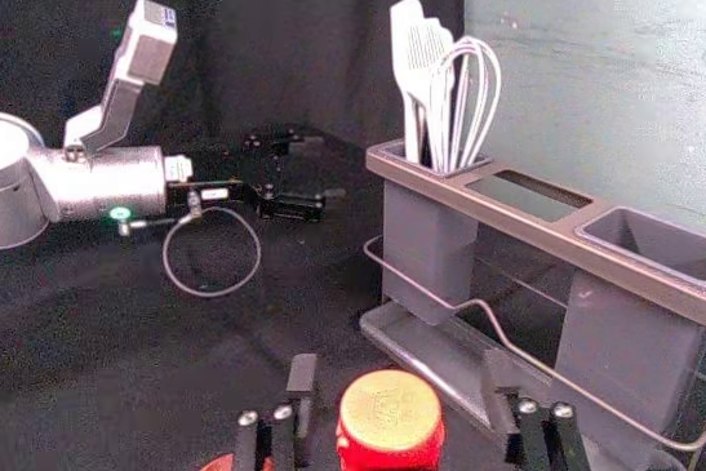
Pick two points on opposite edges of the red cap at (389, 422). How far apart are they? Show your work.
Physical size: about 3.0 cm
Edge pixels: (336, 430), (443, 416)
Apparent size = sqrt((443 - 336)^2 + (430 - 416)^2) = 108 px
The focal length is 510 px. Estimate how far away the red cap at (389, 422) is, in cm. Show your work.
Distance from the camera = focal length * physical size / apparent size = 510 * 3.0 / 108 = 14.2 cm
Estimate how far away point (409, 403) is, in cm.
14.4
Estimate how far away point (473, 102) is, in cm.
100.9
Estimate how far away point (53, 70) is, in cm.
71.6
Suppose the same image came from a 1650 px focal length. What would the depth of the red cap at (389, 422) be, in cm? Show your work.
Distance from the camera = focal length * physical size / apparent size = 1650 * 3.0 / 108 = 45.8 cm
